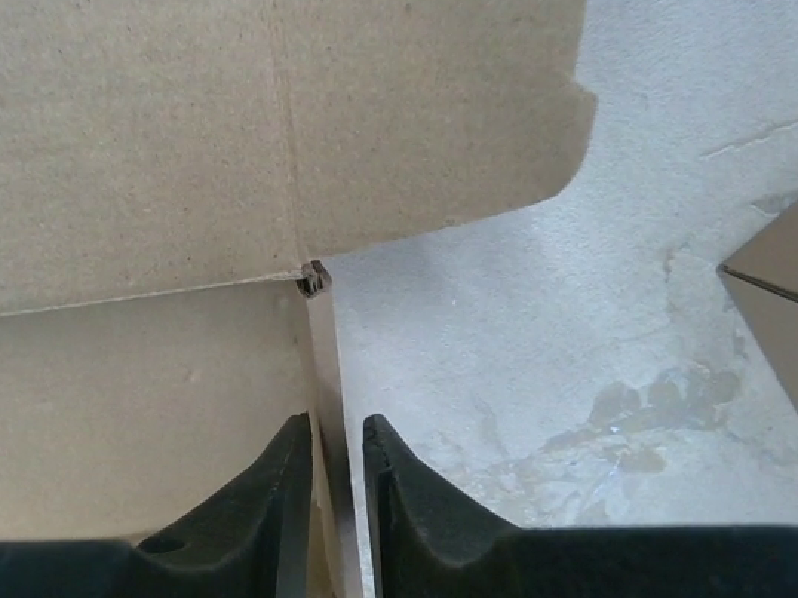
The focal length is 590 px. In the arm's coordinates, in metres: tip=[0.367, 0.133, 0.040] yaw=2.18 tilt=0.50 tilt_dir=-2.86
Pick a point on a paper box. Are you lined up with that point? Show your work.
Paper box: pixel (73, 171)
Going straight down, the gripper lands at: (331, 418)
Error right in the picture ≈ -0.047 m
Error up in the picture ≈ 0.064 m
Picture right, in the arm's axes = (cos(yaw), sin(yaw)) = (cos(2.18), sin(2.18)) = (-0.572, 0.820)
Picture up, in the arm's axes = (-sin(yaw), cos(yaw)) = (-0.820, -0.572)
Move = error right · picture right + error up · picture up = -0.047 · (-0.572, 0.820) + 0.064 · (-0.820, -0.572) = (-0.026, -0.075) m
Goal = tip + move = (0.367, 0.133) + (-0.026, -0.075) = (0.341, 0.058) m
Length of the move = √((-0.026)² + (-0.075)²) = 0.079 m
Lined up (within 0.02 m)? 0.079 ≥ 0.02, so no
